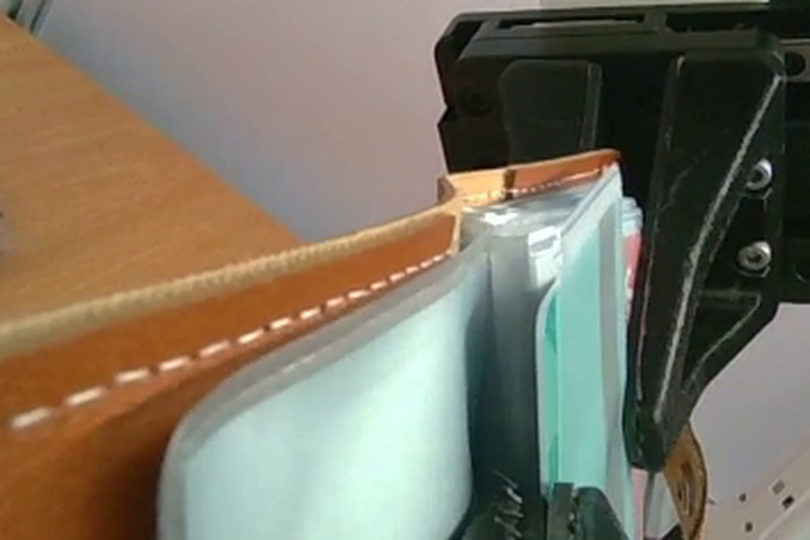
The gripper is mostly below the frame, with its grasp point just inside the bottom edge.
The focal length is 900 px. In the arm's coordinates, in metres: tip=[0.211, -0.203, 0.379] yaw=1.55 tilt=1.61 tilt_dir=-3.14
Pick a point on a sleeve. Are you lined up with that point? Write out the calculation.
Sleeve: pixel (305, 477)
Spot straight below the gripper: (543, 535)
Gap right in the image ≈ -0.028 m
Gap up in the image ≈ -0.022 m (as if seen from straight overhead; perspective puts the point's pixel above the landing spot)
Image right, in the arm's axes = (cos(yaw), sin(yaw)) = (cos(1.55), sin(1.55)) = (0.021, 1.000)
Image up, in the arm's axes = (-sin(yaw), cos(yaw)) = (-1.000, 0.021)
Move = gap right · image right + gap up · image up = -0.028 · (0.021, 1.000) + (-0.022) · (-1.000, 0.021) = (0.021, -0.028) m
Target = tip + move = (0.211, -0.203) + (0.021, -0.028) = (0.232, -0.231) m
Length of the move = √(0.021² + (-0.028)²) = 0.035 m
Lined up (within 0.02 m)? 0.035 ≥ 0.02, so no
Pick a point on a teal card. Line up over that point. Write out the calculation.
Teal card: pixel (589, 339)
Spot straight below the gripper: (543, 535)
Gap right in the image ≈ 0.000 m
Gap up in the image ≈ 0.026 m
Image right, in the arm's axes = (cos(yaw), sin(yaw)) = (cos(1.55), sin(1.55)) = (0.021, 1.000)
Image up, in the arm's axes = (-sin(yaw), cos(yaw)) = (-1.000, 0.021)
Move = gap right · image right + gap up · image up = 0.000 · (0.021, 1.000) + 0.026 · (-1.000, 0.021) = (-0.026, 0.001) m
Target = tip + move = (0.211, -0.203) + (-0.026, 0.001) = (0.185, -0.202) m
Length of the move = √((-0.026)² + 0.001²) = 0.026 m
Already lined up (within 0.02 m)? 0.026 ≥ 0.02, so no
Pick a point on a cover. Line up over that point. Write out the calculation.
Cover: pixel (21, 477)
Spot straight below the gripper: (543, 535)
Gap right in the image ≈ -0.043 m
Gap up in the image ≈ -0.036 m (as if seen from straight overhead; perspective puts the point's pixel above the landing spot)
Image right, in the arm's axes = (cos(yaw), sin(yaw)) = (cos(1.55), sin(1.55)) = (0.021, 1.000)
Image up, in the arm's axes = (-sin(yaw), cos(yaw)) = (-1.000, 0.021)
Move = gap right · image right + gap up · image up = -0.043 · (0.021, 1.000) + (-0.036) · (-1.000, 0.021) = (0.035, -0.044) m
Target = tip + move = (0.211, -0.203) + (0.035, -0.044) = (0.246, -0.247) m
Length of the move = √(0.035² + (-0.044)²) = 0.056 m
Already lined up (within 0.02 m)? 0.056 ≥ 0.02, so no
